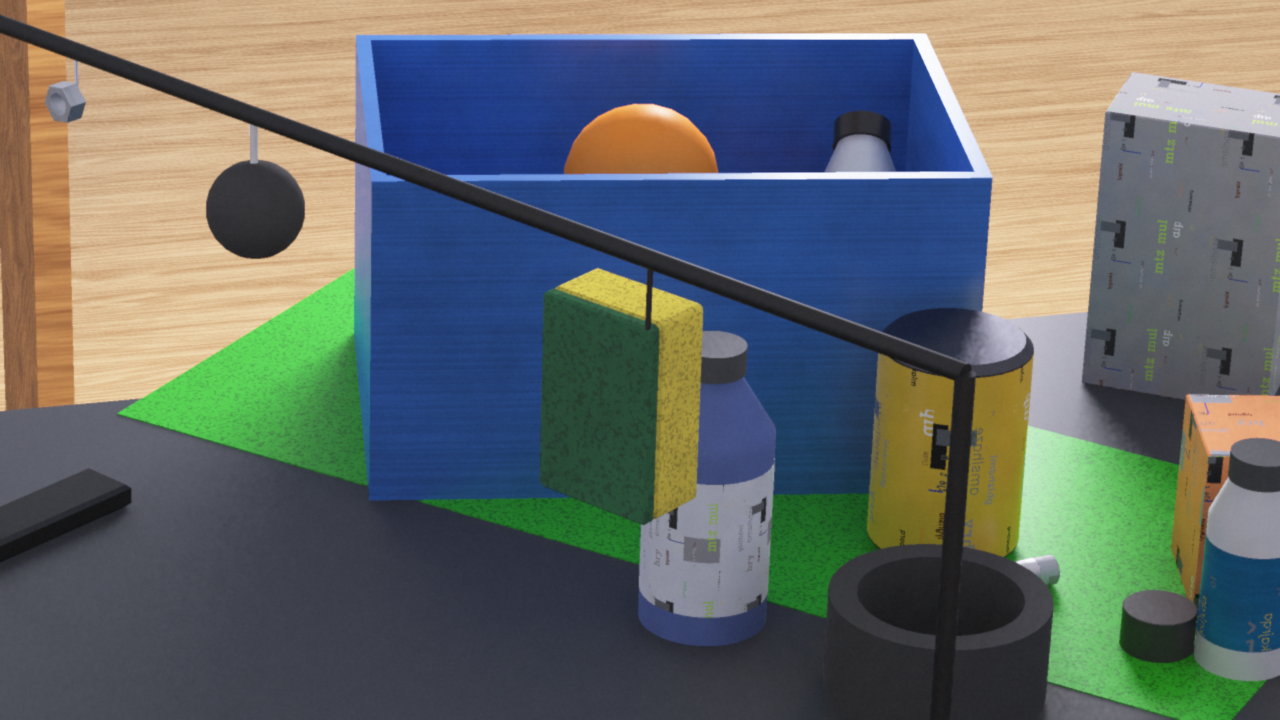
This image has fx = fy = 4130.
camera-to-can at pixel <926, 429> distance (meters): 1.95
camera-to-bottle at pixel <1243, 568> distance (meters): 1.88
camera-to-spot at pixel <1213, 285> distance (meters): 2.14
